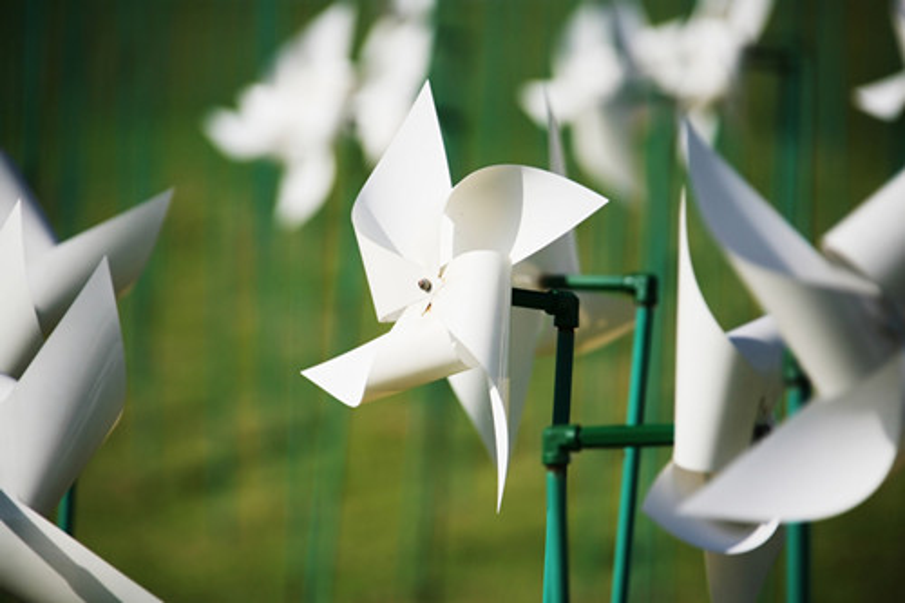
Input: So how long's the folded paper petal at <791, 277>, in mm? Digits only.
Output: 140
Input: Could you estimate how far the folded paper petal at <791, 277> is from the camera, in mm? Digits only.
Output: 765
